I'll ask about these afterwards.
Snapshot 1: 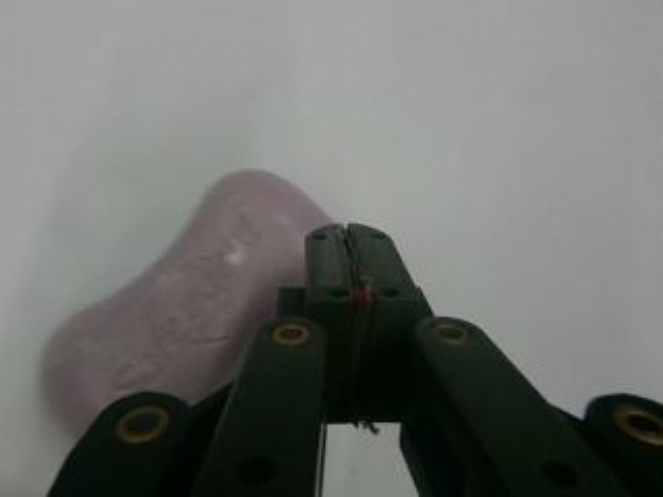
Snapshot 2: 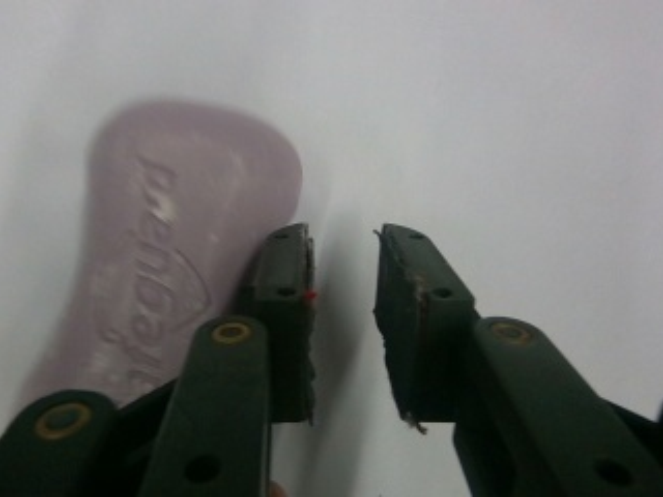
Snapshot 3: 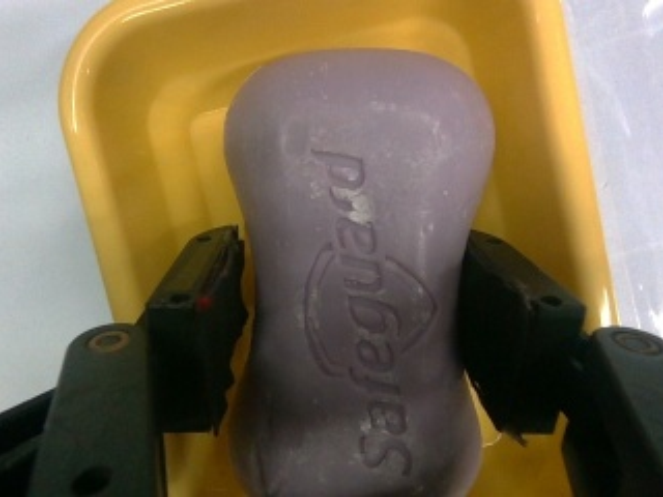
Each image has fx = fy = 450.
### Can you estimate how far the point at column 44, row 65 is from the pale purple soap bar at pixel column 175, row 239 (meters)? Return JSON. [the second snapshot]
{"result_m": 0.075}

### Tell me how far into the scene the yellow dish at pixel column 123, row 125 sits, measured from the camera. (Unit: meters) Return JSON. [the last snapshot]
{"result_m": 0.085}

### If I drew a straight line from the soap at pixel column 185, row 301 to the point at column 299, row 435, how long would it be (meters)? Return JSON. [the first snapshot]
{"result_m": 0.090}

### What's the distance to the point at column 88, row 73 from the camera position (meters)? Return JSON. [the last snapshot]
{"result_m": 0.076}

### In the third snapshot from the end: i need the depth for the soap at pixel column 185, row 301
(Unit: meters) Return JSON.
{"result_m": 0.136}

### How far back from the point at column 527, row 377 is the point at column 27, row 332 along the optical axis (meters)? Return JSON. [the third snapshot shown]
{"result_m": 0.051}

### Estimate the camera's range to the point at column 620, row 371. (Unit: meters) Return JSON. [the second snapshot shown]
{"result_m": 0.131}

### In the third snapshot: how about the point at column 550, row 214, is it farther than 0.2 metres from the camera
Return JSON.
{"result": false}

